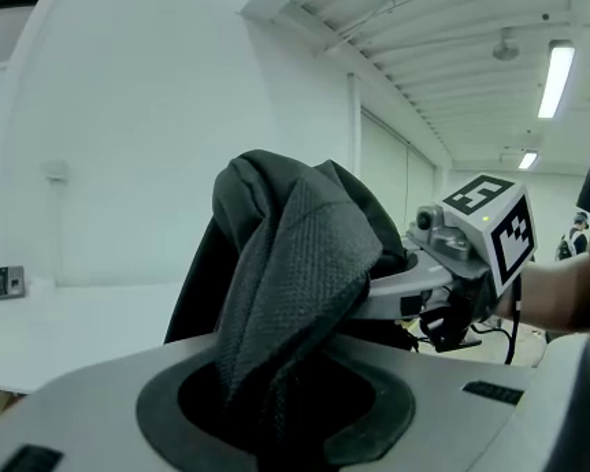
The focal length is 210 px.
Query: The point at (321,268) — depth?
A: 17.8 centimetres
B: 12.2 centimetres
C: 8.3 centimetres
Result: C
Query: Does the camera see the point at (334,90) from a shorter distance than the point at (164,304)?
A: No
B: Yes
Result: A
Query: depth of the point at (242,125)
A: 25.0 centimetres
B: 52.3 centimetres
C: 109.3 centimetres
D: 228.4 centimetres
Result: C
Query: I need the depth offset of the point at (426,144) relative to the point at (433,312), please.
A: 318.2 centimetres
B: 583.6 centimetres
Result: A
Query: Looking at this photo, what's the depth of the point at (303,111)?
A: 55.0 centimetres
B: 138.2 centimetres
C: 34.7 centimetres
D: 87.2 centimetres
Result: B
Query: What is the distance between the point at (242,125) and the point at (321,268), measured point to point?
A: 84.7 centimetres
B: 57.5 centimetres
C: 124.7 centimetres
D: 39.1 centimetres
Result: C
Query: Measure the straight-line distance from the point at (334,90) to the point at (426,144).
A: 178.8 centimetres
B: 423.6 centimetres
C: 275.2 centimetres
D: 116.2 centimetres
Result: C
